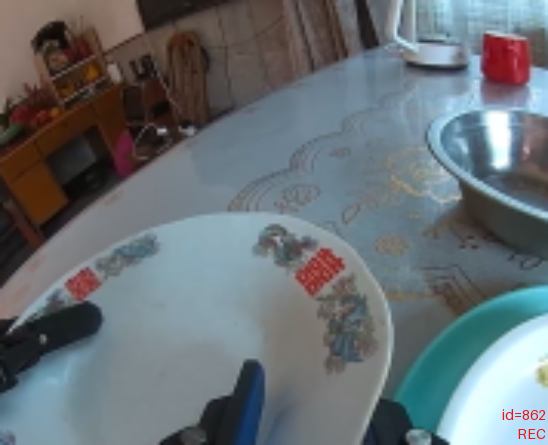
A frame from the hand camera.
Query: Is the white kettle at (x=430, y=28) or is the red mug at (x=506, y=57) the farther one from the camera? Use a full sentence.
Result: Between the white kettle at (x=430, y=28) and the red mug at (x=506, y=57), the one lying at greater depth is the white kettle.
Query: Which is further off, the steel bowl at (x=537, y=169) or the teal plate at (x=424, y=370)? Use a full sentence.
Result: Of the steel bowl at (x=537, y=169) and the teal plate at (x=424, y=370), the one farther from the camera is the steel bowl.
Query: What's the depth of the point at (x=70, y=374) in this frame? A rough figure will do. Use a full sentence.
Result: From where the picture was taken, the point at (x=70, y=374) is about 15 centimeters away.
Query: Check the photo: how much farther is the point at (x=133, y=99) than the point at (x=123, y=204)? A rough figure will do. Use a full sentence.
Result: How much farther the point at (x=133, y=99) is than the point at (x=123, y=204) from the camera: 175 centimeters.
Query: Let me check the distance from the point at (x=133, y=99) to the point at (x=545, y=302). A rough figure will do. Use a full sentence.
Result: The distance separating the point at (x=133, y=99) and the point at (x=545, y=302) is roughly 245 centimeters.
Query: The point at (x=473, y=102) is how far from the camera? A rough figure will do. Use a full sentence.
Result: From the viewpoint of this photo, the point at (x=473, y=102) is 40 centimeters away.
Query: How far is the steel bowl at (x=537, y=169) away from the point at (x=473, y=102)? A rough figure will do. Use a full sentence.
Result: A straight line from the steel bowl at (x=537, y=169) to the point at (x=473, y=102) would be 23 centimeters long.
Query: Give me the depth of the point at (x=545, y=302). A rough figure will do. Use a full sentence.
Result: The distance from the camera to the point at (x=545, y=302) is 14 centimeters.
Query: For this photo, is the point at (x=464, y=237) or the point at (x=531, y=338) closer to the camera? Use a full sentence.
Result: Of the point at (x=464, y=237) and the point at (x=531, y=338), nearest the camera position is the point at (x=531, y=338).
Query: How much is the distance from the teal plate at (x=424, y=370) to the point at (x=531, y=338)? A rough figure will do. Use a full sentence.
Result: Between the teal plate at (x=424, y=370) and the point at (x=531, y=338), the distance is 5 centimeters.
